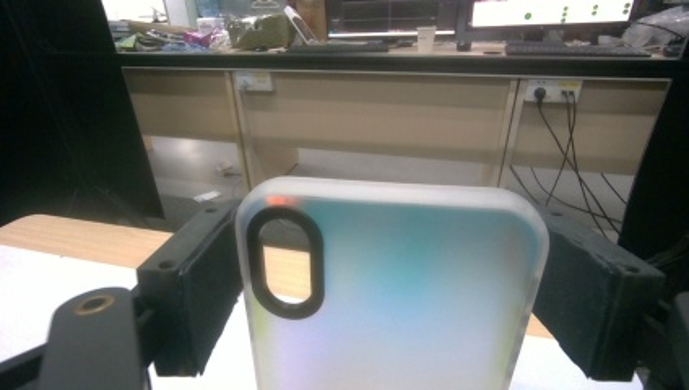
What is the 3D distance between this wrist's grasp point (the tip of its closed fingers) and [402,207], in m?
0.04

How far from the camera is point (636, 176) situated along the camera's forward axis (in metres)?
1.00

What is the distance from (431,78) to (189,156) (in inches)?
71.18

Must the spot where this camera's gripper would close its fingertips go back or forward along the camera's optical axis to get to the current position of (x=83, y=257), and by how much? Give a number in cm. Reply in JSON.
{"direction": "forward", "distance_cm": 34.1}

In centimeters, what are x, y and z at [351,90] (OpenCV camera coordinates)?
(3.1, -43.8, 147.1)

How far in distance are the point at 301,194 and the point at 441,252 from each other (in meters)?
0.03

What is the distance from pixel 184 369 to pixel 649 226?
53.05 inches

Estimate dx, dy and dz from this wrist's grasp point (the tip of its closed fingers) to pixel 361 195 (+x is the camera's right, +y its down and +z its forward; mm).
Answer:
(-5, -6, -43)

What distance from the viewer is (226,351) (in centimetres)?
30.7

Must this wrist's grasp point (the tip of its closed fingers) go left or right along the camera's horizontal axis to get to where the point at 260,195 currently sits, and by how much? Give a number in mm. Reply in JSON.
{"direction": "left", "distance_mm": 26}

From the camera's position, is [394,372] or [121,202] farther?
[121,202]

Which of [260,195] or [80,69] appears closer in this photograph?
[260,195]

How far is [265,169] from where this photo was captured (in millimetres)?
1885

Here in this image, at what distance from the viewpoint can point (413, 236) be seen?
0.233 ft

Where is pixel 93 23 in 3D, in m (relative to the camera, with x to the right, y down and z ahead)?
(-0.801, -0.549, 1.118)

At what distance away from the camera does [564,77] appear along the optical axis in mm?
972

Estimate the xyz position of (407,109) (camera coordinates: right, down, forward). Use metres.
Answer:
(0.258, -0.354, 1.458)

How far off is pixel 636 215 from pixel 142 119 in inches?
81.63

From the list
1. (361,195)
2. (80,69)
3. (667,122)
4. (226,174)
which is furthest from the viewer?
(226,174)

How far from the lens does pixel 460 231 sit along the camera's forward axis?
7.0 cm

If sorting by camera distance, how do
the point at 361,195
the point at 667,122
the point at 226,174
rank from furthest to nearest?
the point at 226,174, the point at 667,122, the point at 361,195

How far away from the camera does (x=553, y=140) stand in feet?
4.41

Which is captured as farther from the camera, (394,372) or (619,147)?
(619,147)

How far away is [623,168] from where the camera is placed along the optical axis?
52.45 inches

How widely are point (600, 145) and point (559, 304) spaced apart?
1.54 m

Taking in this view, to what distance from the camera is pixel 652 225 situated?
40.58 inches

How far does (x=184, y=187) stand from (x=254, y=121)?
71.8 centimetres
